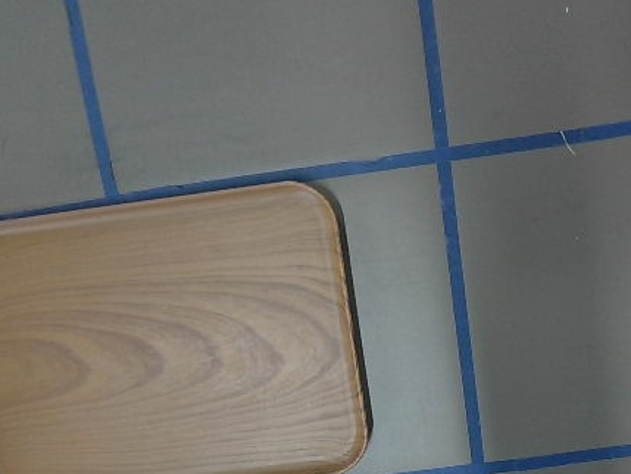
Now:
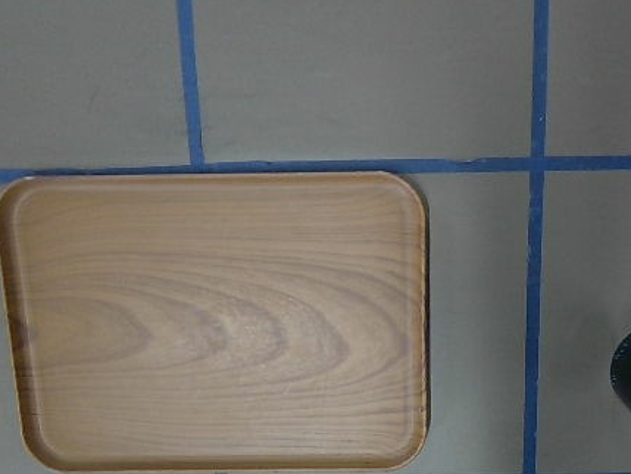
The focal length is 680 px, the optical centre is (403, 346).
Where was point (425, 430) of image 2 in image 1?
[367, 431]
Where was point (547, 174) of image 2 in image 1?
[454, 163]
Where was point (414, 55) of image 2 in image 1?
[306, 63]
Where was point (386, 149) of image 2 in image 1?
[292, 158]
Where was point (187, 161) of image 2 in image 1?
[102, 194]
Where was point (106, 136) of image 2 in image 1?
[21, 179]
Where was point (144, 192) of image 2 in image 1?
[64, 229]
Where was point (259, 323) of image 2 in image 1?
[192, 343]
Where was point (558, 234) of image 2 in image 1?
[473, 222]
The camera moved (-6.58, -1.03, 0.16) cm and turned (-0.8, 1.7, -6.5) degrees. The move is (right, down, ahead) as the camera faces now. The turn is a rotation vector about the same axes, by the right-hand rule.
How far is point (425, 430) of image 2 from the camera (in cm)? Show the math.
Match in image 1: (367, 431)
Lens distortion: small
Corrected for the turn = (367, 431) rotated by (0.8, -1.7, 6.5) degrees = (338, 416)
Disparity in x = 338 - 425 = -87 px
Pixels from centre = 338 - 403 = -65 px
Depth = (focal length × move right - pixels from centre × move ahead) / disparity = (680 × (-6.58) - (-65) × 0.16) / (-87) = (-4474.4 - (-10.4)) / (-87) = -4464 / (-87) = 51.3 cm
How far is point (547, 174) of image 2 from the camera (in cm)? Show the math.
Match in image 1: (454, 163)
Lens distortion: small
Corrected for the turn = (454, 163) rotated by (0.8, -1.7, 6.5) degrees = (455, 159)
Disparity in x = 455 - 547 = -92 px
Pixels from centre = 455 - 403 = 52 px
Depth = (focal length × move right - pixels from centre × move ahead) / disparity = (680 × (-6.58) - 52 × 0.16) / (-92) = (-4474.4 - 8.32) / (-92) = -4482.72 / (-92) = 48.7 cm
